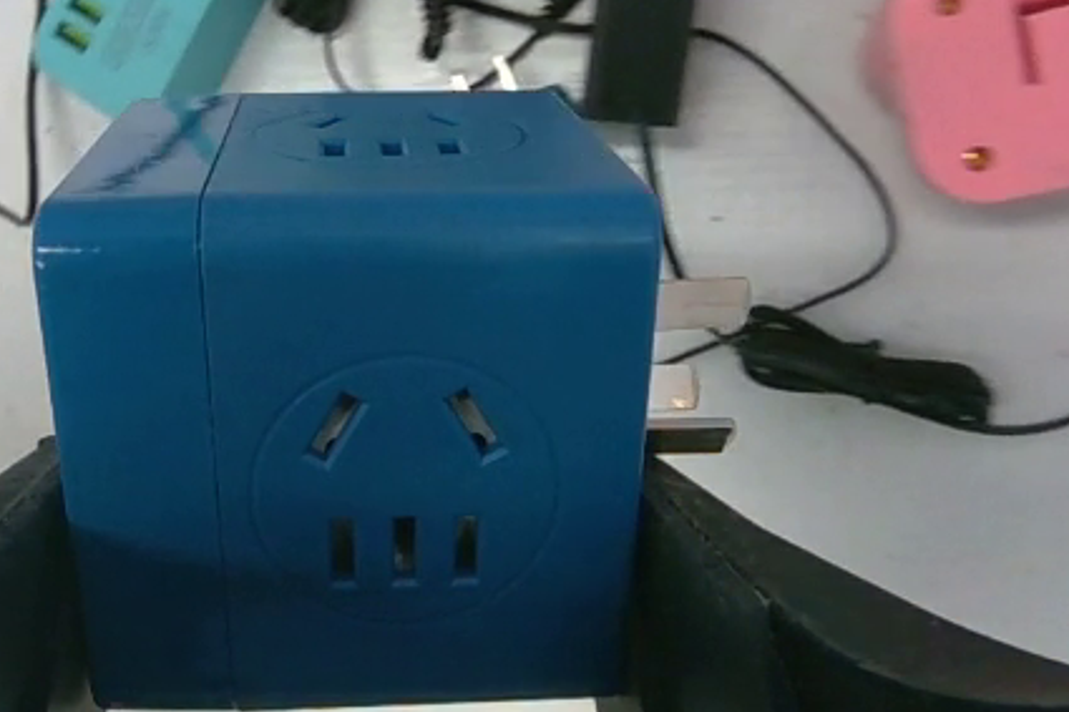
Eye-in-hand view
width of the blue cube socket @ (348, 270) in scene	5.7 cm
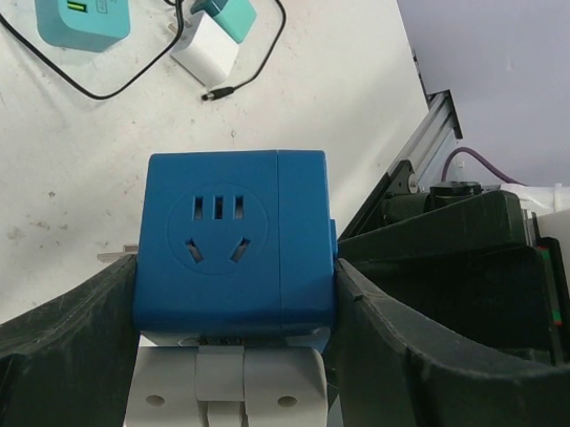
width of the white plug block @ (206, 50) in scene	4.7 cm
